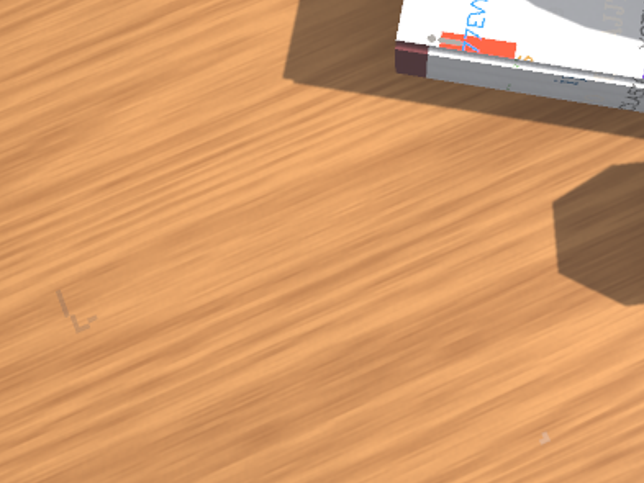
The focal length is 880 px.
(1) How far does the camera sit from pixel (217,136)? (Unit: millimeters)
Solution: Somewhere near 141 millimeters.
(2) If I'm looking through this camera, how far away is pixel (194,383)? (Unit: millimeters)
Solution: Approximately 132 millimeters.
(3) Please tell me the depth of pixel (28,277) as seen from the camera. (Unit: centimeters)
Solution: Estimated at 14 centimeters.
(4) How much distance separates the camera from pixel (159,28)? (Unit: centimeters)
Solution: Estimated at 15 centimeters.
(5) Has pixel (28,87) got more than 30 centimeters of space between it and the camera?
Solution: Nope
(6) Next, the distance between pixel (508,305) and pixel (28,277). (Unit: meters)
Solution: Just about 0.07 meters.
